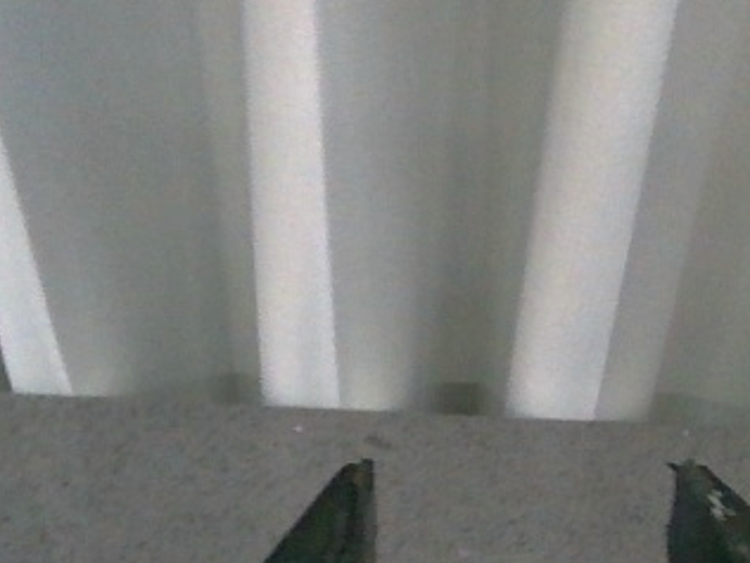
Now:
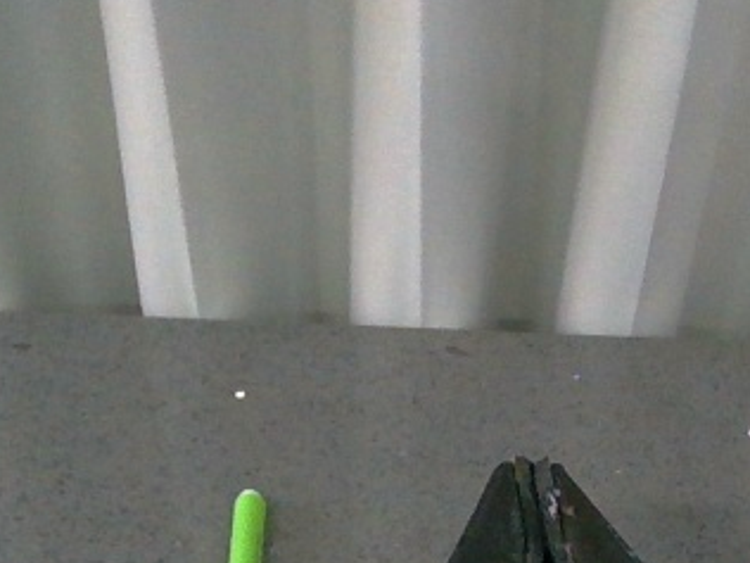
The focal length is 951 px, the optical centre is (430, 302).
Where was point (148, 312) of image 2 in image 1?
[16, 387]
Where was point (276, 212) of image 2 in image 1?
[165, 270]
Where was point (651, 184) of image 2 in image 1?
[616, 248]
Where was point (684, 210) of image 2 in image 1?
[658, 276]
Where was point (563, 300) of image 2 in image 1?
[513, 376]
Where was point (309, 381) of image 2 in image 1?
[194, 484]
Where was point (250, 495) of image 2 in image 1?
out of view
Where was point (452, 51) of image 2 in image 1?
[362, 85]
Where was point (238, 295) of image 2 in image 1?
[121, 368]
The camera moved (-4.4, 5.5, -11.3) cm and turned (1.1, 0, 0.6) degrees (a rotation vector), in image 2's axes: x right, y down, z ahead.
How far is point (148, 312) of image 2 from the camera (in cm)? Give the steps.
Match in image 1: (16, 387)
Lens distortion: small
Without the rotation = (16, 387) rotated by (-1.1, 0, -0.6) degrees = (16, 410)
Disparity in x = 16 − 148 = -132 px
Pixels from centre = 16 − 430 = -414 px
Depth = (focal length × move right − pixels from centre × move ahead) / disparity = (951 × (-4.4) − (-414) × (-11.3)) / (-132) = (-4184.4 − 4678.2) / (-132) = -8862.6 / (-132) = 67.1 cm
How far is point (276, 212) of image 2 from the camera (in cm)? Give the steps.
Match in image 1: (165, 270)
Lens distortion: small
Without the rotation = (165, 270) rotated by (-1.1, 0, -0.6) degrees = (165, 291)
Disparity in x = 165 − 276 = -111 px
Pixels from centre = 165 − 430 = -265 px
Depth = (focal length × move right − pixels from centre × move ahead) / disparity = (951 × (-4.4) − (-265) × (-11.3)) / (-111) = (-4184.4 − 2994.5) / (-111) = -7178.9 / (-111) = 64.7 cm
